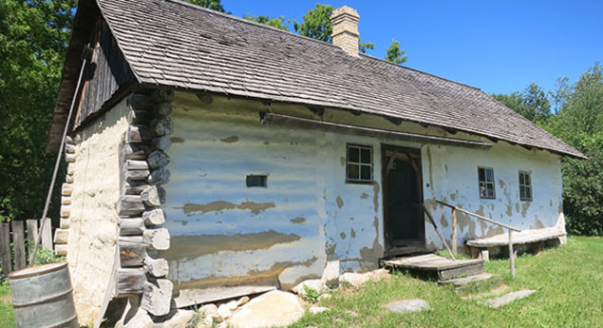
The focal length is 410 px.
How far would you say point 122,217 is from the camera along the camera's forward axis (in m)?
5.40

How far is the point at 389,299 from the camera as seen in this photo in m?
6.25

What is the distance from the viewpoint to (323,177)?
7062 millimetres

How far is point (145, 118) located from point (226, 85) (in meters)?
1.18

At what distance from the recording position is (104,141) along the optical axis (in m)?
7.05

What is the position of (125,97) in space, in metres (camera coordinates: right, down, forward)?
(-2.66, -1.01, 6.29)

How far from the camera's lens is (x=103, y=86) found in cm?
715

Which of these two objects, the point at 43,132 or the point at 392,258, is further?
the point at 43,132

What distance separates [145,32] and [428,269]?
20.0 feet

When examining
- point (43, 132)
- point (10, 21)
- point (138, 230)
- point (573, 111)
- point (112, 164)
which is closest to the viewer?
point (138, 230)

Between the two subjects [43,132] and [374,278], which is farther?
[43,132]

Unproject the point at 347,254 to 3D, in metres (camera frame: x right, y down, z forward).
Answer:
(0.80, 1.58, 7.29)

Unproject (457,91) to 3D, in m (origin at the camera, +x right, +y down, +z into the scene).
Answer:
(5.12, -2.37, 13.64)

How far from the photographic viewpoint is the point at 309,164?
22.6 ft

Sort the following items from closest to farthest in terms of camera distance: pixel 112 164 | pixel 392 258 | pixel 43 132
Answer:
1. pixel 112 164
2. pixel 392 258
3. pixel 43 132

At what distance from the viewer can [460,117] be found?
10.2 metres

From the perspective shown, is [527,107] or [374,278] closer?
[374,278]

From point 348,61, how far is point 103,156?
628 cm

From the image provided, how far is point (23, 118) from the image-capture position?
14.2 meters

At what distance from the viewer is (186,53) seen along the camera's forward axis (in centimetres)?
628

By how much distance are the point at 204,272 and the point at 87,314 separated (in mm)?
2290

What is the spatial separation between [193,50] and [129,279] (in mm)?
3505

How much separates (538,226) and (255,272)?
10.2 meters
